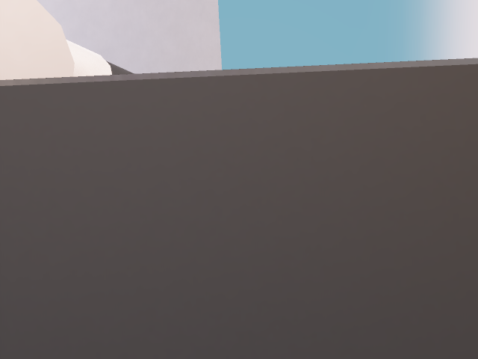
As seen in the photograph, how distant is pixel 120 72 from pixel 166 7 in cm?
534.1

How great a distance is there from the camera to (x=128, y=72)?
16.21 inches

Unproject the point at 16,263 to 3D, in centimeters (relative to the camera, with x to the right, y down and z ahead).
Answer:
(-9.2, 3.5, 27.4)

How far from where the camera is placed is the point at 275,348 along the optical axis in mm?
281

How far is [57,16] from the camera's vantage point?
464.7 cm

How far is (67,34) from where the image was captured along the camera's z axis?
4740mm

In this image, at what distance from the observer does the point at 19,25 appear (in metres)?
0.319

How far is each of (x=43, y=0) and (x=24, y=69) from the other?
14.926ft

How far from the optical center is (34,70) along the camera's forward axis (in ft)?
1.072

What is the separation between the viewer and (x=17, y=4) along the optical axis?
316mm

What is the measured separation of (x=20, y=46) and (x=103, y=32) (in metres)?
4.892

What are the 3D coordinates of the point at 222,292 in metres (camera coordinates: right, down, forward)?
(-0.007, 0.047, 0.275)

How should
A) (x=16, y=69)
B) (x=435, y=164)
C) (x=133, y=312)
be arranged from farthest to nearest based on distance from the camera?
(x=16, y=69), (x=133, y=312), (x=435, y=164)

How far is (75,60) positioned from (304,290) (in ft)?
0.626

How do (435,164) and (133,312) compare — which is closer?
(435,164)

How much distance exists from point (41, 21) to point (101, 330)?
0.500 feet

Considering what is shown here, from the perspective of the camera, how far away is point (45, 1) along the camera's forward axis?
14.931 ft

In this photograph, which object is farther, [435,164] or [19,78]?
[19,78]

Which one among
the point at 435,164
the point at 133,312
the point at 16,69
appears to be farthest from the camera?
the point at 16,69

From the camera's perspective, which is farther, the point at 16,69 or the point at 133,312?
the point at 16,69

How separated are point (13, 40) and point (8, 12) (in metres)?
0.013

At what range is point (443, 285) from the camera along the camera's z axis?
271mm

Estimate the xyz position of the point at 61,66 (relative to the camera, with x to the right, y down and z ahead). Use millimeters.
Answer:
(-89, -57, 332)
